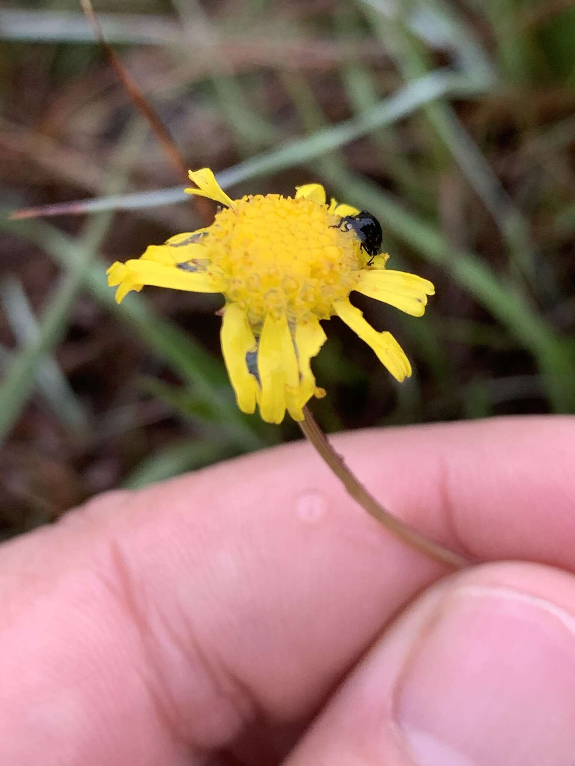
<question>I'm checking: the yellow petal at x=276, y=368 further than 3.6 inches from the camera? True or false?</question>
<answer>false</answer>
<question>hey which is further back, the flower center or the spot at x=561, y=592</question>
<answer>The farther one is the spot at x=561, y=592.</answer>
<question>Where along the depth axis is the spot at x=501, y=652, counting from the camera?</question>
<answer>I'd say 3.6 inches.</answer>
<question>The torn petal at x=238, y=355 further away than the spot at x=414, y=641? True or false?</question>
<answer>false</answer>
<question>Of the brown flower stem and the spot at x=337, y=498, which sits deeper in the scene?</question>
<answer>It would be the spot at x=337, y=498.</answer>
